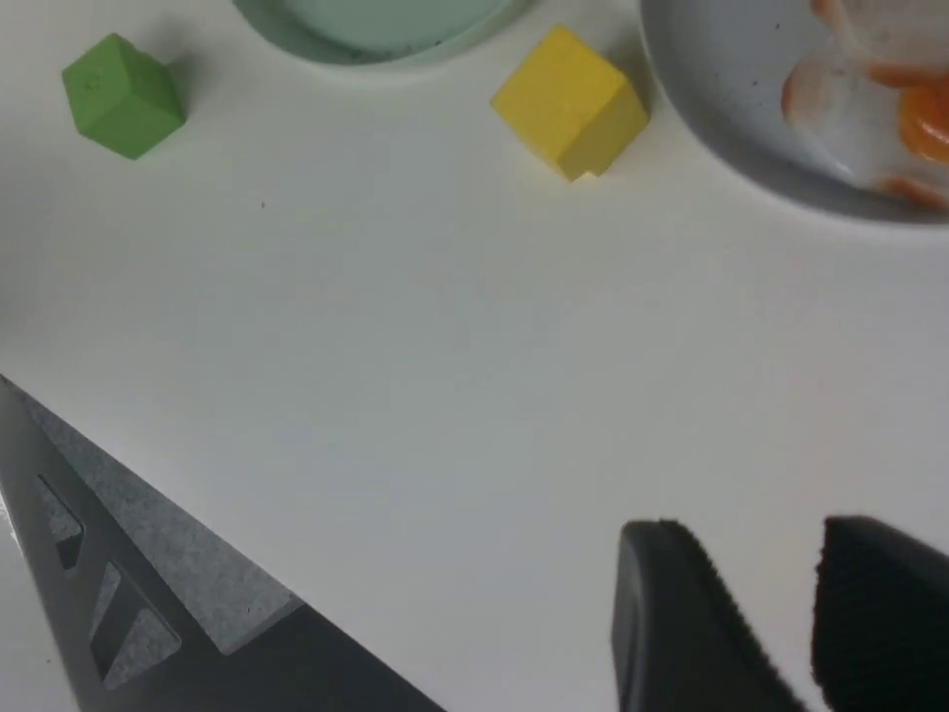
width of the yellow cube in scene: 1.8 in.
